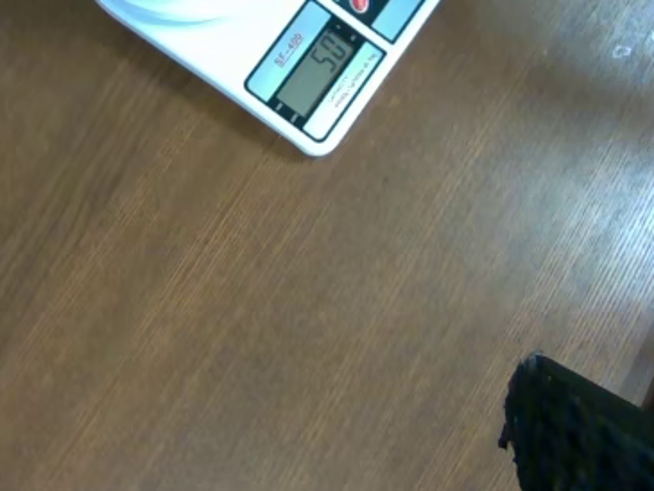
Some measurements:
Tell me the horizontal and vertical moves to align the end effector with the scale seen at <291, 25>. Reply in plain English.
Depth aside, aligning with the scale seen at <291, 25> needs a move of 25mm to the right and 3mm up.
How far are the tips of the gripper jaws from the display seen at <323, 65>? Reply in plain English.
Distance from the fingertips to the display seen at <323, 65>: 258mm.
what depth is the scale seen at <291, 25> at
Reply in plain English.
The distance from the camera to the scale seen at <291, 25> is 331mm.
